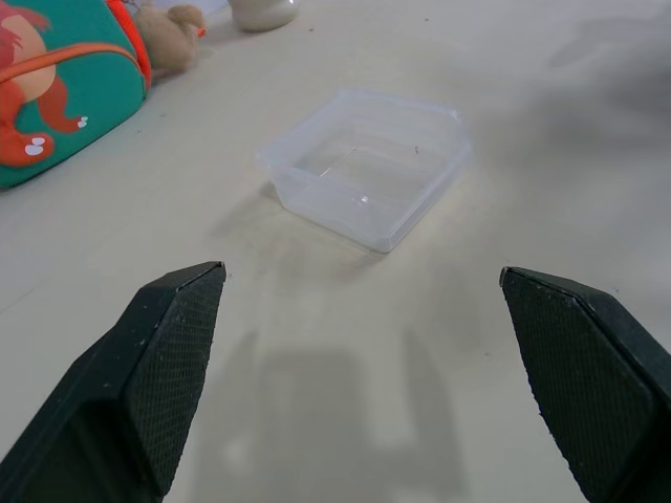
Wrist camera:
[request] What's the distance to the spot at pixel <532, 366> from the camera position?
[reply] about 8.8 centimetres
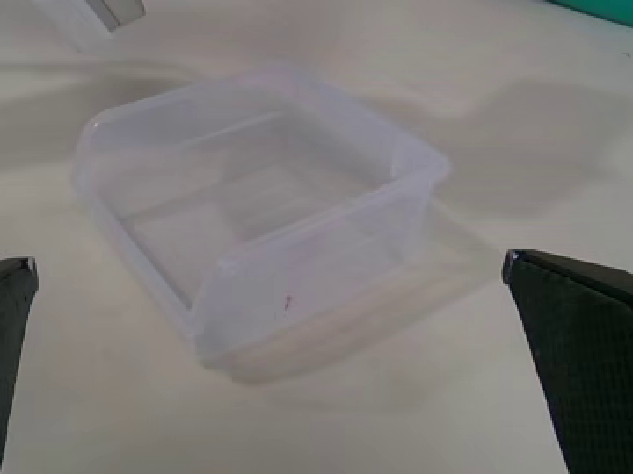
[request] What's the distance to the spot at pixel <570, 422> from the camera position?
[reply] about 9.1 centimetres
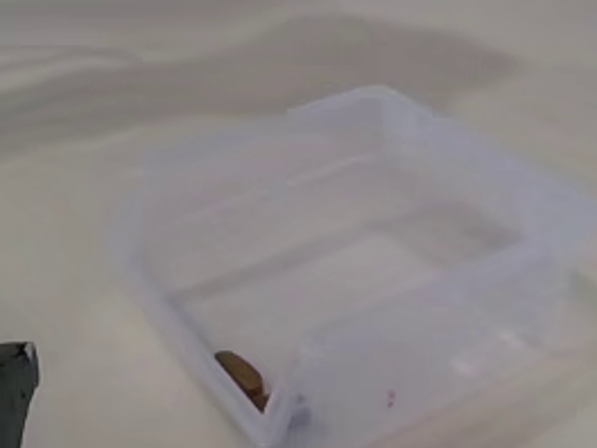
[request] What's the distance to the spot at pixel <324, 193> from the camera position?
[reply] about 33.7 centimetres
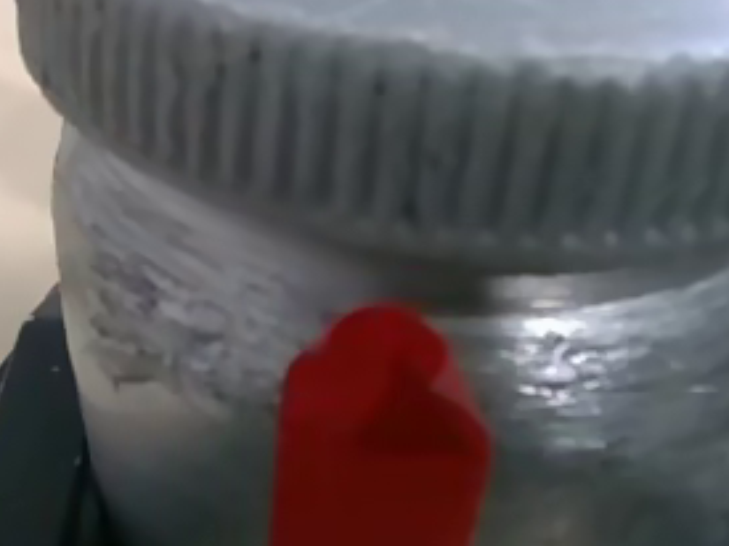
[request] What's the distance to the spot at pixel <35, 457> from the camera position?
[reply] about 6.4 centimetres
